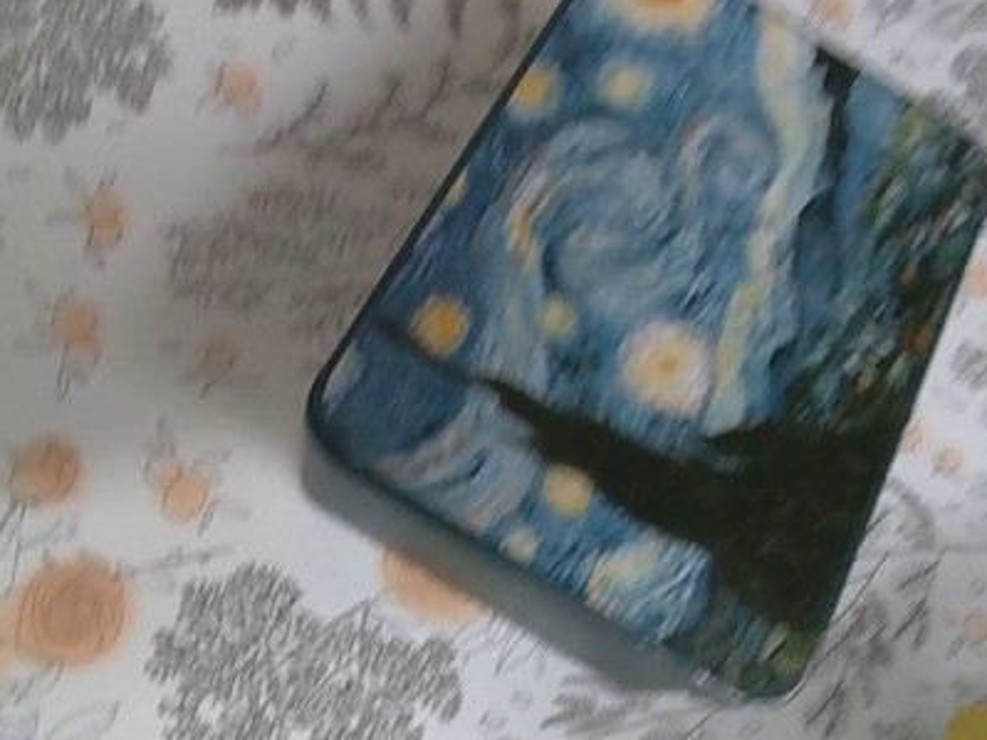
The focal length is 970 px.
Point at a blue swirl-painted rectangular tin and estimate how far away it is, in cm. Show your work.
Pixel: (636, 355)
Endpoints: (443, 188), (887, 466)
Apparent size = √((887 - 443)² + (466 - 188)²) = 524 px
Real size ≈ 12.7 cm
Distance = focal length × real size / apparent size = 970 × 12.7 / 524 = 23.5 cm
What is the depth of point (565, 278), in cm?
22.9
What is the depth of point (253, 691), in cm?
26.3
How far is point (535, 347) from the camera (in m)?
0.223
